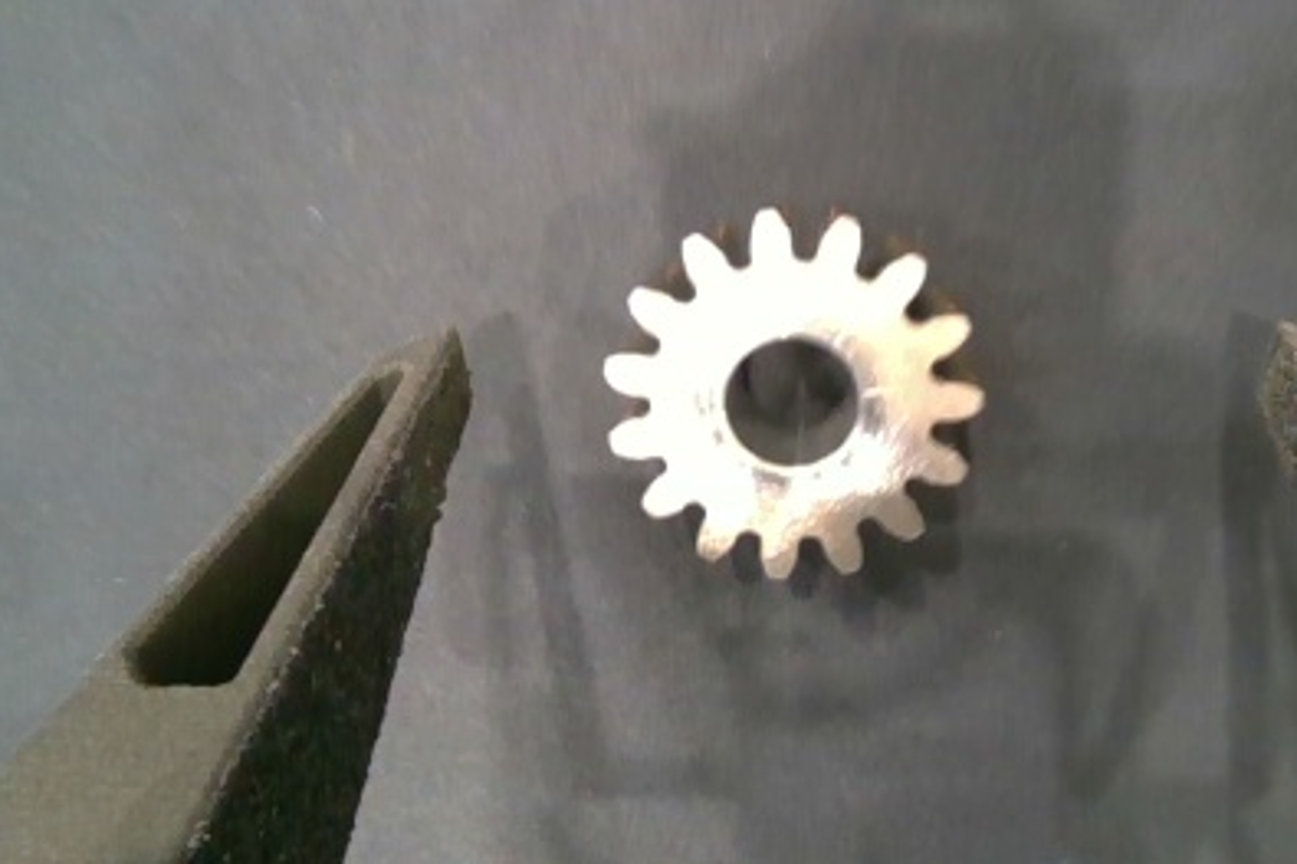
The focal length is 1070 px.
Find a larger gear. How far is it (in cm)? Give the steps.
Position in the image: (792, 297)
Edges: (777, 210), (806, 537)
Span in pixels = √((806 − 777)² + (537 − 210)²) = 328 px
Actual span ≈ 4.1 cm
Distance = focal length × actual span ÷ span in pixels = 1070 × 4.1 ÷ 328 = 13.4 cm
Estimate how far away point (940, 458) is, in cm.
13.3
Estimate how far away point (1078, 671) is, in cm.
15.2
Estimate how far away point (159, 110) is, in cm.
14.0
